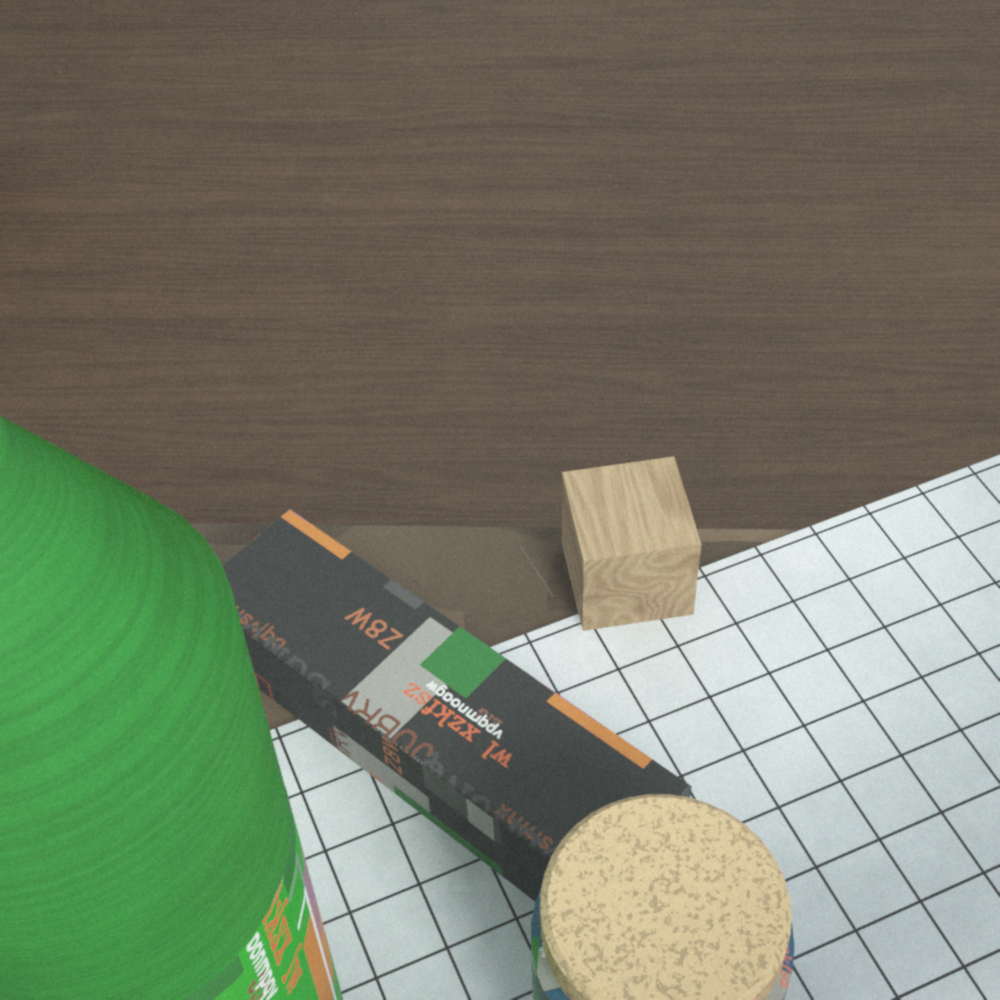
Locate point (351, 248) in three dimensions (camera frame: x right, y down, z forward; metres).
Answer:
(-0.194, -0.329, 2.034)

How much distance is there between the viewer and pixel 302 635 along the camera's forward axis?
1.751 ft

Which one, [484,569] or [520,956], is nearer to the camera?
[520,956]

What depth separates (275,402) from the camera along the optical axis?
73.15 inches

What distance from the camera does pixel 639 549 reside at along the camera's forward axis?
54.8cm

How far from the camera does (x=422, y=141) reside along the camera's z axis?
2.18 meters

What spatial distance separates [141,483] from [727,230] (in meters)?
0.82

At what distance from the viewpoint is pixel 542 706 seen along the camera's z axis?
1.680 feet

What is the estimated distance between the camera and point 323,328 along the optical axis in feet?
6.36

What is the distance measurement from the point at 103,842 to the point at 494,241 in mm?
1804

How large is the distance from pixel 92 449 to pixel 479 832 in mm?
1407

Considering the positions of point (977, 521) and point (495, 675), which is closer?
point (495, 675)

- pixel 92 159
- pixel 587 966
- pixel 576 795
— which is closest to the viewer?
pixel 587 966

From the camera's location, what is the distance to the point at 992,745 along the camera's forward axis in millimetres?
541

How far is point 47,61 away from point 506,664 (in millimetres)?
2060

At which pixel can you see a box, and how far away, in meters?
(427, 703), 0.514 meters

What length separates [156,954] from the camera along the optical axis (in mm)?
312

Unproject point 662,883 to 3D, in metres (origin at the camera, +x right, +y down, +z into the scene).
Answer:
(0.042, 0.098, 0.398)
